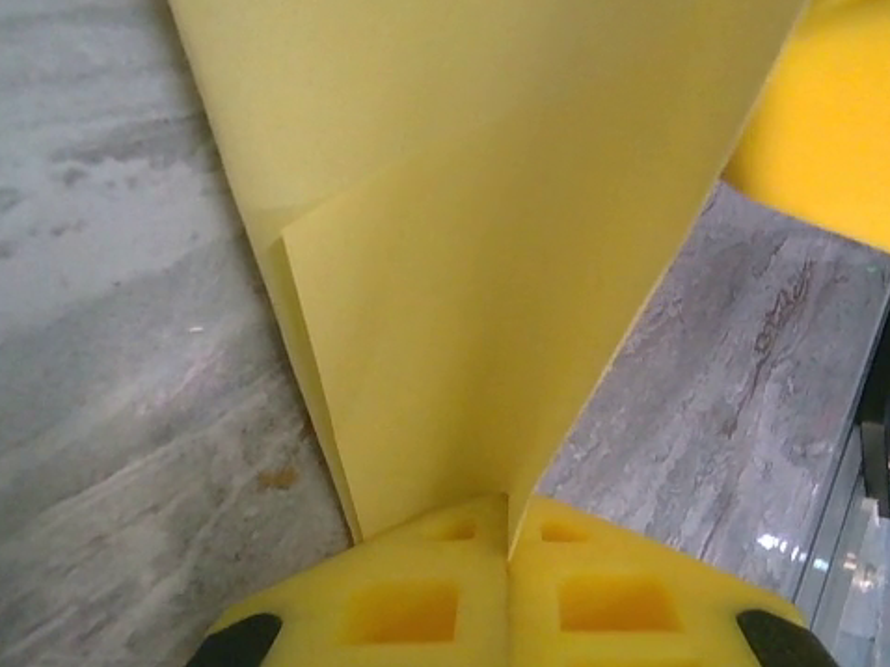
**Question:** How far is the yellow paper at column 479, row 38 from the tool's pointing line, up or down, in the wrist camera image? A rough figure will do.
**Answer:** 6 centimetres up.

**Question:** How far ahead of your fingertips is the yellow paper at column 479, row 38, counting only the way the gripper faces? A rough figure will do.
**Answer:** About 1 centimetre.

